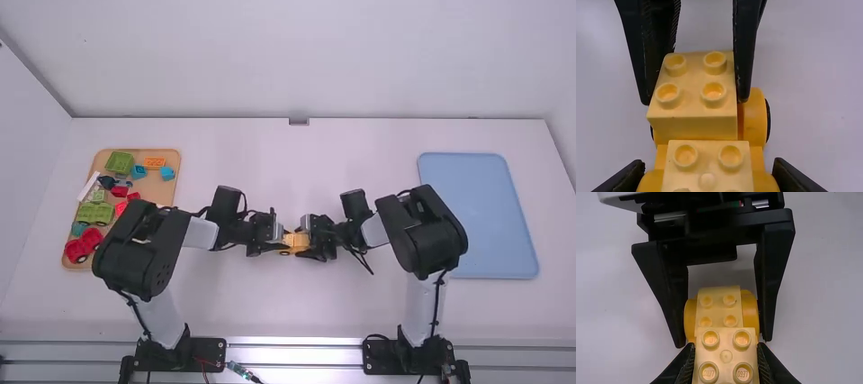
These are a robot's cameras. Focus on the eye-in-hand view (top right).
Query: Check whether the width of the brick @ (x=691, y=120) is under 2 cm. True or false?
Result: false
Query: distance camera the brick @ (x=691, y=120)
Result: 2.8 in
